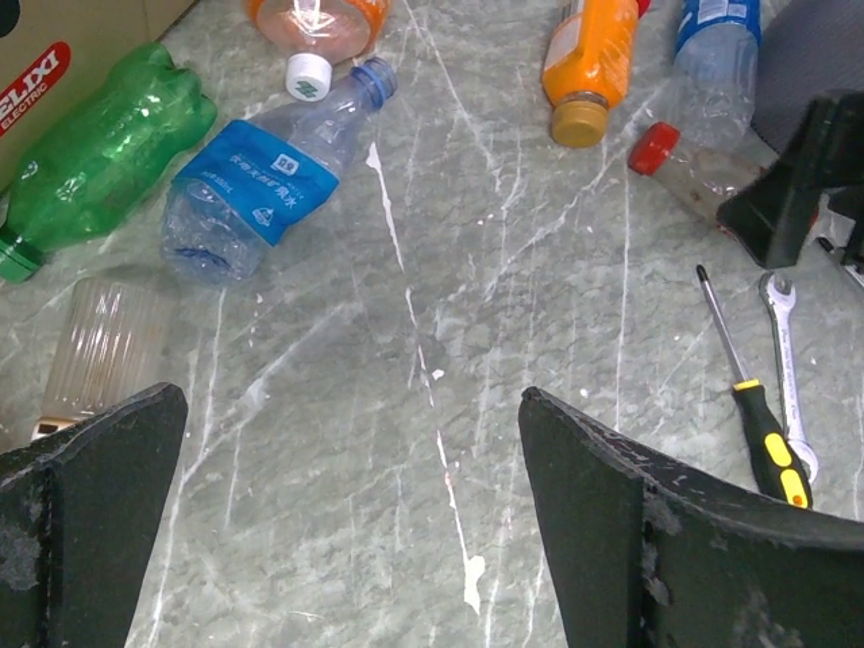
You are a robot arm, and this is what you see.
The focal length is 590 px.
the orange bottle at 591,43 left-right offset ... Right 6.6 inches
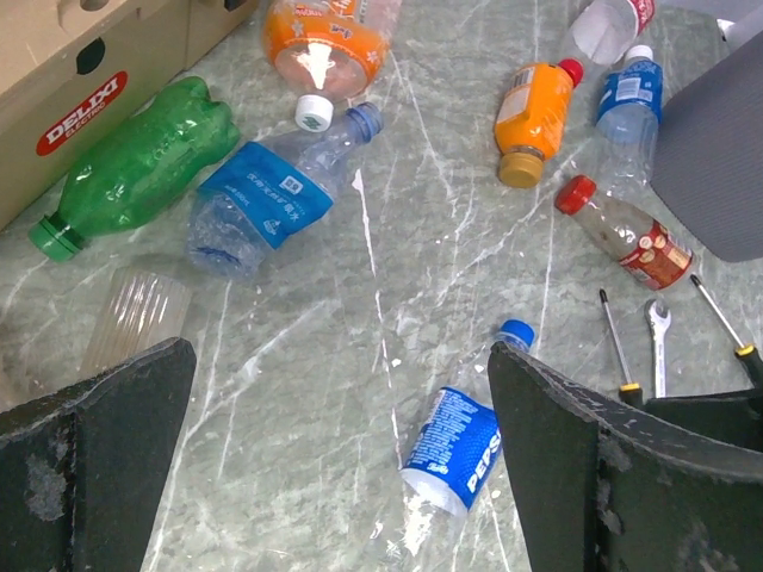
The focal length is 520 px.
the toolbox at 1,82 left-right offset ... Left 5.5 inches
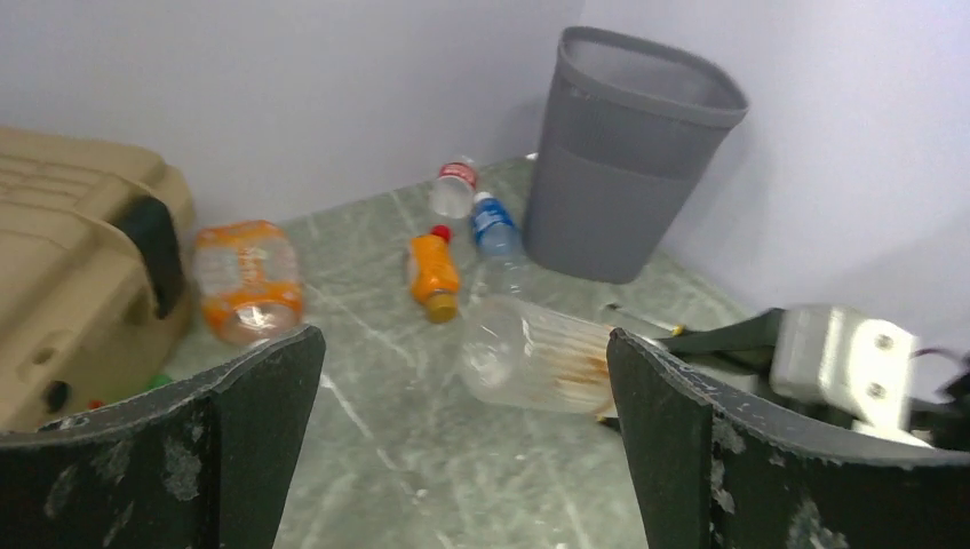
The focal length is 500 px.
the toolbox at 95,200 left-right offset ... Left 11.7 inches
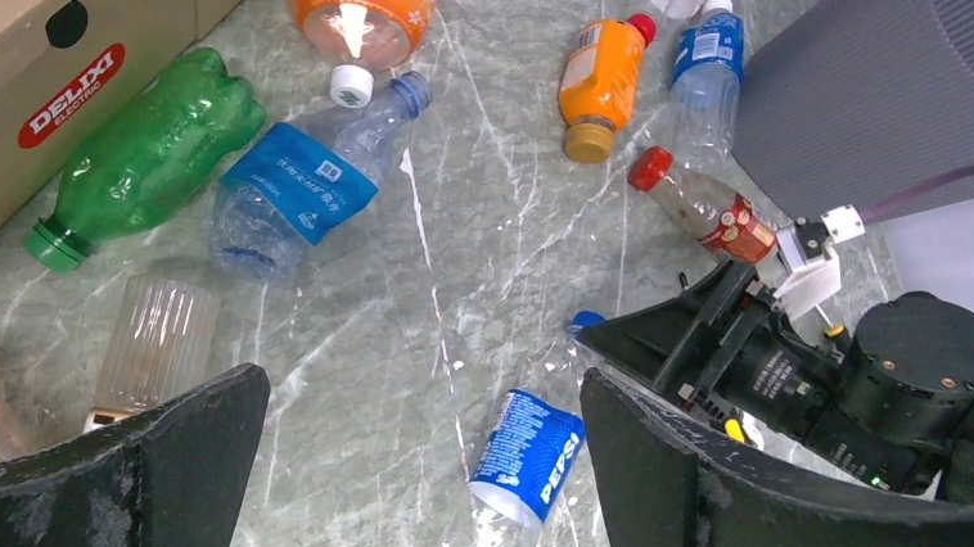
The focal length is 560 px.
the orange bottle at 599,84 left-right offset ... Right 5.3 inches
